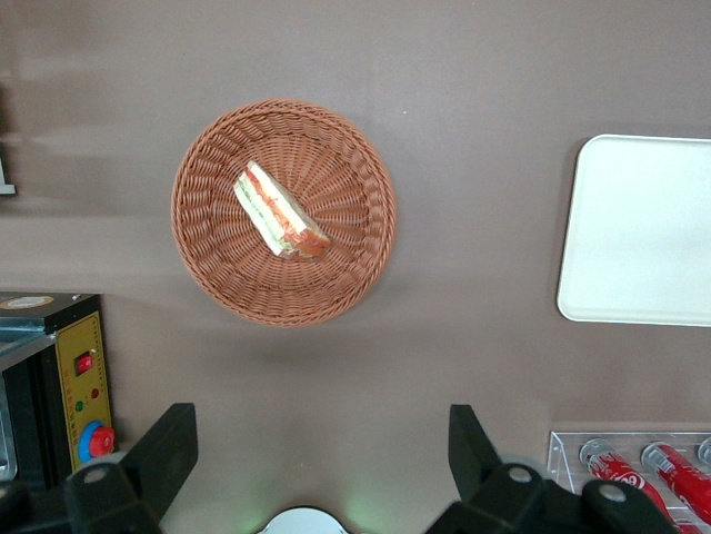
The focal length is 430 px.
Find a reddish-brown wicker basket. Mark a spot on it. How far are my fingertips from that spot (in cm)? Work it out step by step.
Where the fingertips would meet: pixel (326, 411), depth ≈ 16.3 cm
Reddish-brown wicker basket: pixel (212, 256), depth ≈ 60.4 cm
Forward = object depth - fingertip depth = 60.4 - 16.3 = 44.1 cm
Right of the fingertips ≈ -19.2 cm
Down from the fingertips ≈ -7.5 cm
Total distance = √(forward² + right² + down²) = √(44.1² + (-19.2)² + (-7.5)²) = 48.7 cm
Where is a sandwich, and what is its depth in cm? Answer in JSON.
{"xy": [280, 213], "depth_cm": 50.7}
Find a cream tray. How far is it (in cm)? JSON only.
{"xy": [644, 234], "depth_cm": 61.6}
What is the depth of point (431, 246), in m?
0.623
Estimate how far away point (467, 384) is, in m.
0.668
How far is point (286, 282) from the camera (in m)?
0.622
